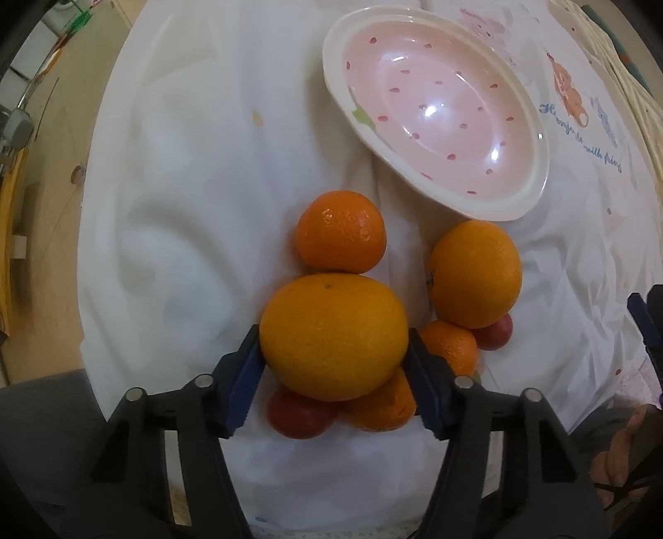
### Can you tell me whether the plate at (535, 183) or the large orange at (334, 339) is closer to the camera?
The large orange

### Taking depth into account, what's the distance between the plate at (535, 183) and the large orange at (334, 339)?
19.6 centimetres

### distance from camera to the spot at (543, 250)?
16.5 centimetres

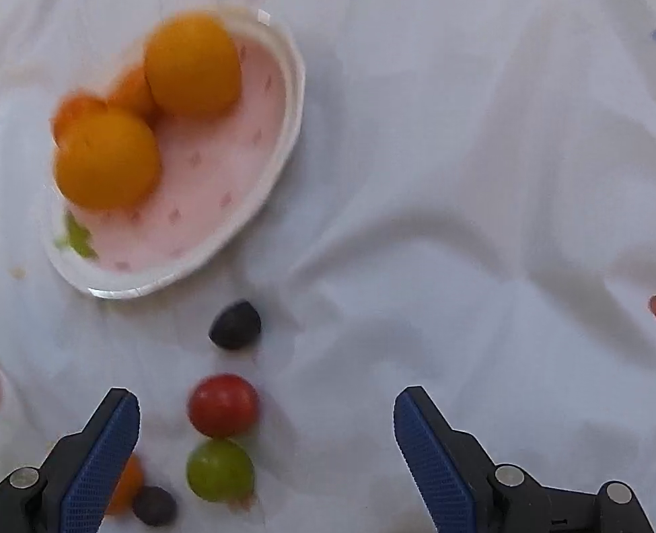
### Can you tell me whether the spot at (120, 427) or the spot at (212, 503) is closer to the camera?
The spot at (120, 427)

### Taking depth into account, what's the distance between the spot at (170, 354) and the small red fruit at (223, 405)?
5.2 centimetres

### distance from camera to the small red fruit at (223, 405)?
16.4 centimetres

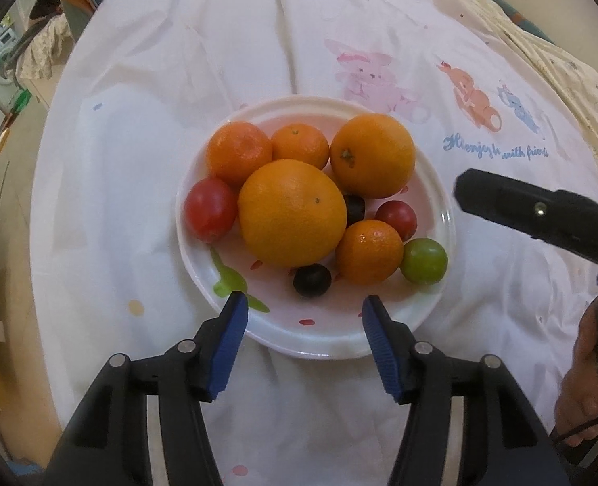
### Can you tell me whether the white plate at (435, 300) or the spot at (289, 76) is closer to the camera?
The white plate at (435, 300)

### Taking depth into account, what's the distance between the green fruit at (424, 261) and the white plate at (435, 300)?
3.0 centimetres

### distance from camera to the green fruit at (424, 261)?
14.1 centimetres

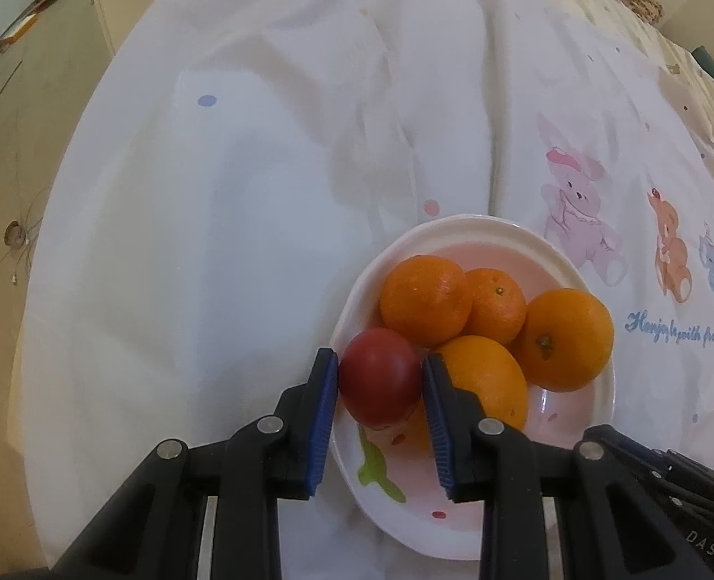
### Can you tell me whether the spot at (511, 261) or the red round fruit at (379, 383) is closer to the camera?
The red round fruit at (379, 383)

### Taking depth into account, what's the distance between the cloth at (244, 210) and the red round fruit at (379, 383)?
10.0 centimetres

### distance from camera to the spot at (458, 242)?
18.5 centimetres

